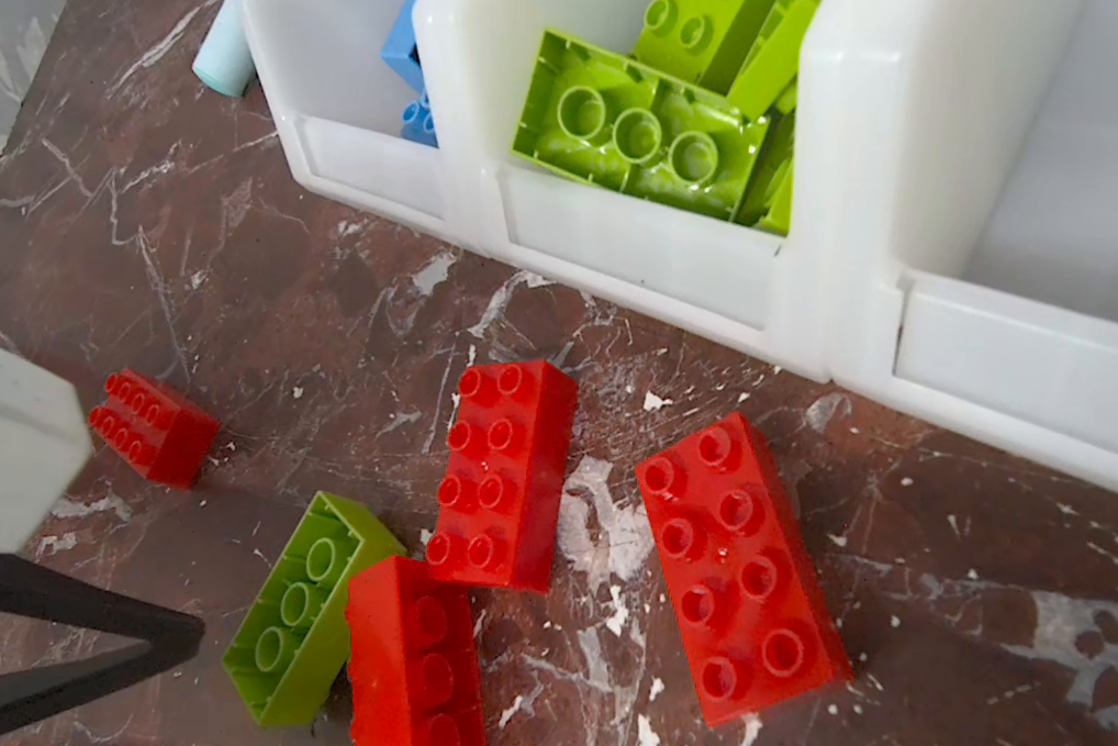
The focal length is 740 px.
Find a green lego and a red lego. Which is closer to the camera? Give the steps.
Green lego: pixel (286, 654), depth ≈ 23.8 cm
Red lego: pixel (747, 599), depth ≈ 17.0 cm
Depths: 17.0 < 23.8
Answer: red lego
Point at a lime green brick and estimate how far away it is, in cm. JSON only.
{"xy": [762, 81], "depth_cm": 17.6}
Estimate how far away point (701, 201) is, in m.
0.196
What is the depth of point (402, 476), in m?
0.265
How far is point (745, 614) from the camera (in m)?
0.170
